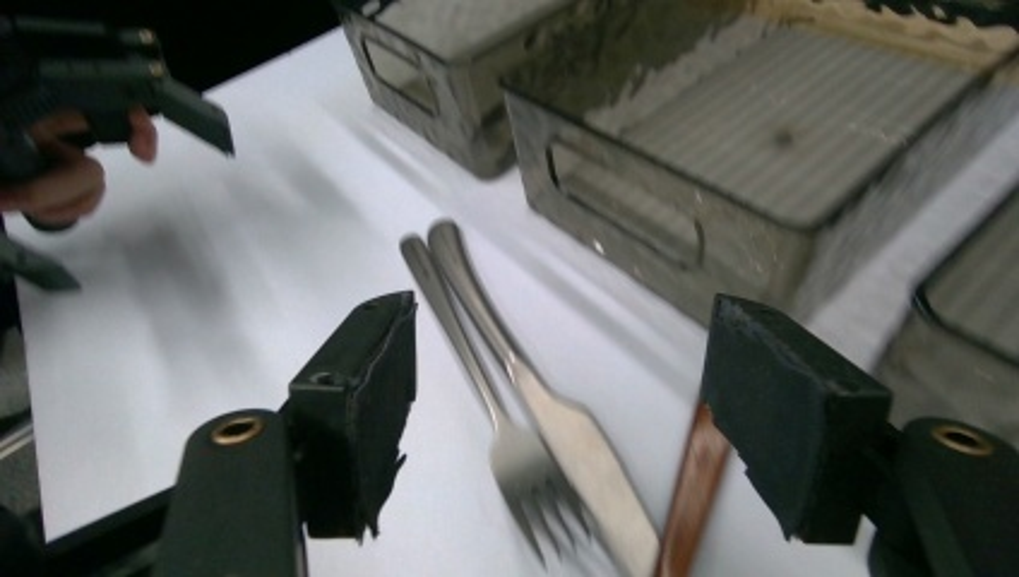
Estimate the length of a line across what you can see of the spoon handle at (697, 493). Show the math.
Real span ≈ 1.2 cm
Opposite edges: (676, 488), (713, 498)
Apparent span = √((713 - 676)² + (498 - 488)²) = 38 px
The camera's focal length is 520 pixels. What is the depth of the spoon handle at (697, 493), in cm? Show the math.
Distance = focal length · real span / apparent span = 520 · 1.2 / 38 = 16.4 cm
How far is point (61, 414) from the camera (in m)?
0.266
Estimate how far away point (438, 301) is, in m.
0.259
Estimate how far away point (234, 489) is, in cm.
5.5
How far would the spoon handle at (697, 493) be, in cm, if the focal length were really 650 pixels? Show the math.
Distance = focal length · real span / apparent span = 650 · 1.2 / 38 = 20.5 cm
